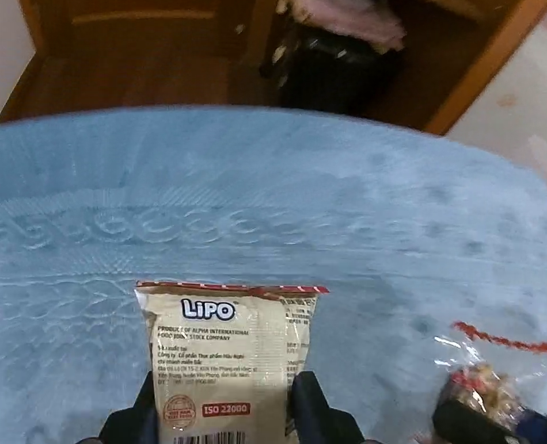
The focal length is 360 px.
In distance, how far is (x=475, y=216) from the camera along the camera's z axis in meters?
0.286

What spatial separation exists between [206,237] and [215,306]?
0.119 metres

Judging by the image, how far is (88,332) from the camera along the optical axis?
0.579 feet

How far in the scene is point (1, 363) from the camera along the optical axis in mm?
154

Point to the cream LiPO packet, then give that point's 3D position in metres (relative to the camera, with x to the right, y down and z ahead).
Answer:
(223, 363), at (-0.015, 0.043, 0.100)

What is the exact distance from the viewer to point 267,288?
11.4cm

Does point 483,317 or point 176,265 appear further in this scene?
point 483,317

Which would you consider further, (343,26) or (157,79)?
(157,79)

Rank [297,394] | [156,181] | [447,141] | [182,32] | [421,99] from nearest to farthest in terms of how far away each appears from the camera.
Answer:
[297,394] < [156,181] < [447,141] < [421,99] < [182,32]

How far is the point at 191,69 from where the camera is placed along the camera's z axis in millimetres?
1239

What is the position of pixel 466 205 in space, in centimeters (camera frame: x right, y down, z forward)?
(17.5, -2.3, 28.9)

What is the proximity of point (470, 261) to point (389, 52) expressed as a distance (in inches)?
31.46

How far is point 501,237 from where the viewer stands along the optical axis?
0.935 feet

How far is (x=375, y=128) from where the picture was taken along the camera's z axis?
0.303 m

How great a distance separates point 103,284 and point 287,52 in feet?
3.181

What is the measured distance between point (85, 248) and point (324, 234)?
6.16 inches

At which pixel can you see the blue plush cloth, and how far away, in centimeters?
[56, 335], 17.1 centimeters

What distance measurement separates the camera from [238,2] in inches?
43.07

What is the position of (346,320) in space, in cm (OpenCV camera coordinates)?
(4.7, 6.1, 21.5)
